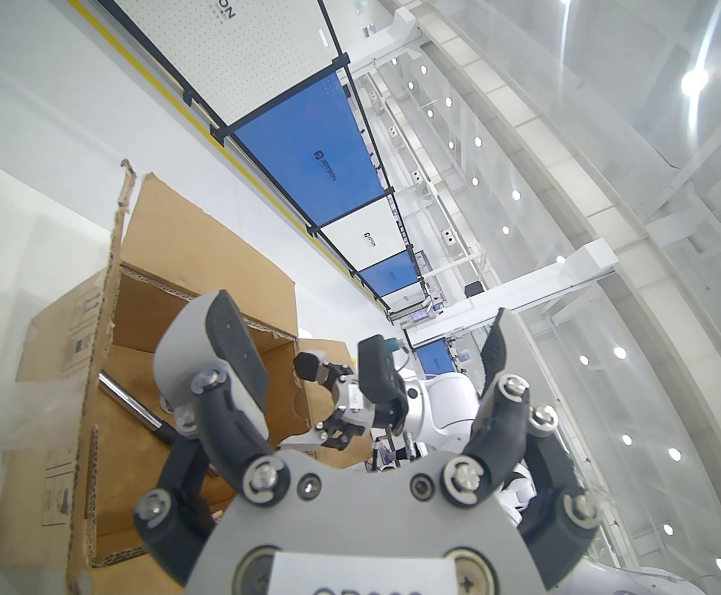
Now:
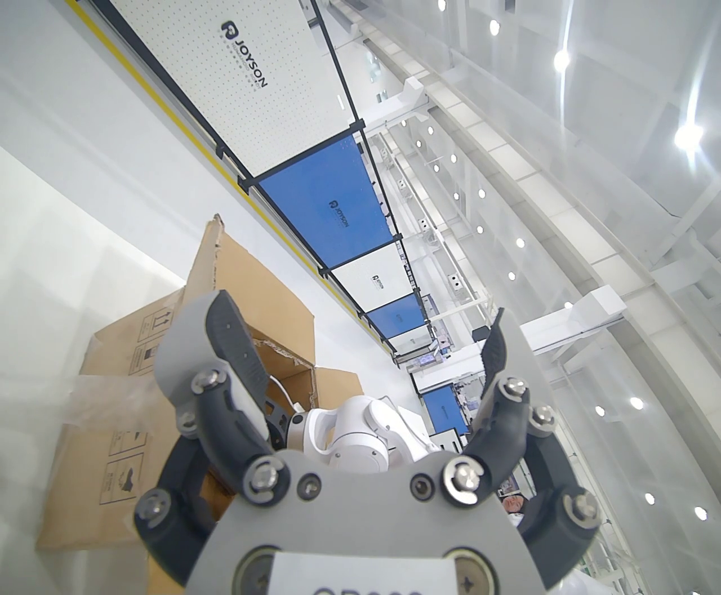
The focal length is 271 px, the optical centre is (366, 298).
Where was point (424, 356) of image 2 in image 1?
[418, 313]
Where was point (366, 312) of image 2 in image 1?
[358, 271]
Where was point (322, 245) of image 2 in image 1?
[309, 202]
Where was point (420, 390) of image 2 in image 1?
[413, 344]
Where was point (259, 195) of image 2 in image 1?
[236, 147]
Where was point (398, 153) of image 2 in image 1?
[389, 96]
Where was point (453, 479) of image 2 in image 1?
on the gripper
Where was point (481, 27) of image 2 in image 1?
out of view
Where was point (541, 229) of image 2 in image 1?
[538, 180]
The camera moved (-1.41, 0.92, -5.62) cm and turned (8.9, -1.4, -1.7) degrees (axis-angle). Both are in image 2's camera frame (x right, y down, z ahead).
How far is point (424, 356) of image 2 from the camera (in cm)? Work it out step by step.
Match in image 1: (418, 313)
Lens distortion: small
Without the rotation = (418, 313) rotated by (-8.9, 1.4, 1.7) degrees = (425, 358)
Shift in y = 358 - 356 = 2 px, too small to triangulate
Estimated depth ~ 634.7 cm
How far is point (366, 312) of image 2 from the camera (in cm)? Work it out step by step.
Match in image 1: (358, 271)
Lens distortion: small
Without the rotation = (358, 271) rotated by (-8.9, 1.4, 1.7) degrees = (365, 313)
Shift in x = 365 - 366 = -1 px, too small to triangulate
Estimated depth ~ 451.6 cm
